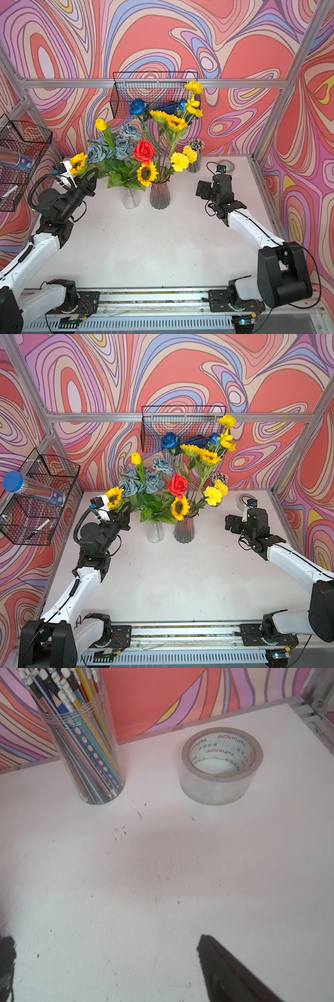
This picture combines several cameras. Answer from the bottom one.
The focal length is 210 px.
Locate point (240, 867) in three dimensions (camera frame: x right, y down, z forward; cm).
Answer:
(8.3, 3.6, 28.4)

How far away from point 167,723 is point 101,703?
0.750 ft

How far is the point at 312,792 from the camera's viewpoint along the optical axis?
0.34 meters

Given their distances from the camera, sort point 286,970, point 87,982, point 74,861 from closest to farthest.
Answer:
point 87,982 → point 286,970 → point 74,861

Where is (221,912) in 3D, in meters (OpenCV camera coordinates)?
(0.056, 0.080, 0.259)

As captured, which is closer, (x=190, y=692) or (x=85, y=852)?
(x=85, y=852)

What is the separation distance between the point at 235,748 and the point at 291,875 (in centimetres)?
17.3

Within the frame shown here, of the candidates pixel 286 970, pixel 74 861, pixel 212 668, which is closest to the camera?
pixel 286 970

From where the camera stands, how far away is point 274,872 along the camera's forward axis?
0.928ft

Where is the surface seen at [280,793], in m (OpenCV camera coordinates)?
(0.146, -0.054, 0.336)

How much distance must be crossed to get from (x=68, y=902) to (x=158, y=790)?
0.21m

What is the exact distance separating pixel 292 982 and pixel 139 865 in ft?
0.59

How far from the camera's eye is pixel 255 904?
0.870 feet

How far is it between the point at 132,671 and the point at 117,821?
9.31 inches

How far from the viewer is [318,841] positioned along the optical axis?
0.30m

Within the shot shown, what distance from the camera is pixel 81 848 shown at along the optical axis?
287 mm

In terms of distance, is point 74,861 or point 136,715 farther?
point 136,715

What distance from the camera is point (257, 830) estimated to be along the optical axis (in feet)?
1.01

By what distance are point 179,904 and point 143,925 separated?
0.157 feet

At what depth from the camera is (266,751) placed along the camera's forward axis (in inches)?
14.68

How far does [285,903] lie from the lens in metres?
0.27

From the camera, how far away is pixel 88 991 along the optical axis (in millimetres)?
212

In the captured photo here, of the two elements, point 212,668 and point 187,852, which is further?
point 212,668
